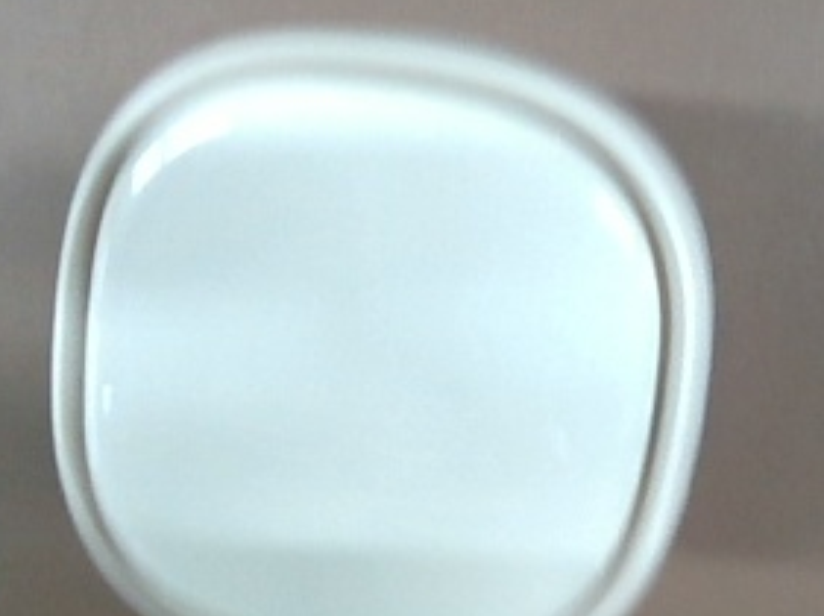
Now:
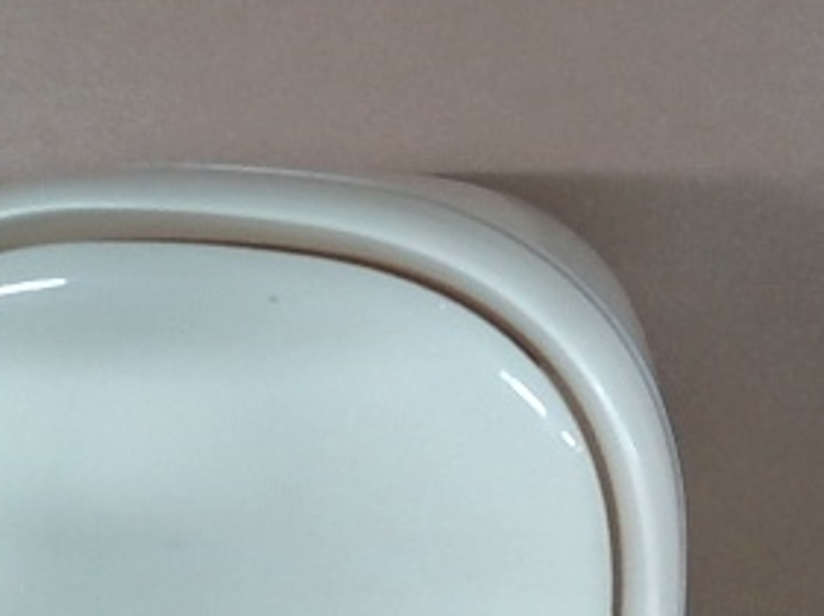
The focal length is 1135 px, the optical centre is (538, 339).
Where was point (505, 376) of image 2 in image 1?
[601, 188]
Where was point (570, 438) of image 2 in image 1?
[643, 236]
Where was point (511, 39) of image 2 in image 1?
out of view
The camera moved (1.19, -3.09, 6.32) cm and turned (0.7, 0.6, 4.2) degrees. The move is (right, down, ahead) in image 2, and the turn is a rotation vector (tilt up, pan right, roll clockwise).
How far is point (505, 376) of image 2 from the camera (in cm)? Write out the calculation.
Same point in image 1: (601, 188)
Lens distortion: small
Without the rotation = (601, 188) rotated by (-0.7, -0.6, -4.2) degrees = (578, 198)
Shift in y = 198 − 376 = -178 px
Pixels from centre = 198 − 339 = -141 px
Depth = (focal length × move down − pixels from centre × move ahead) ÷ shift = (1135 × (-3.09) − (-141) × 6.32) ÷ (-178) = (-3507.15 − (-891.12)) ÷ (-178) = -2616.03 ÷ (-178) = 14.7 cm
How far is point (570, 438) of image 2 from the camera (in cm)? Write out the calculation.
Same point in image 1: (643, 236)
Lens distortion: small
Without the rotation = (643, 236) rotated by (-0.7, -0.6, -4.2) degrees = (624, 243)
Shift in y = 243 − 438 = -195 px
Pixels from centre = 243 − 339 = -96 px
Depth = (focal length × move down − pixels from centre × move ahead) ÷ shift = (1135 × (-3.09) − (-96) × 6.32) ÷ (-195) = (-3507.15 − (-606.72)) ÷ (-195) = -2900.43 ÷ (-195) = 14.9 cm
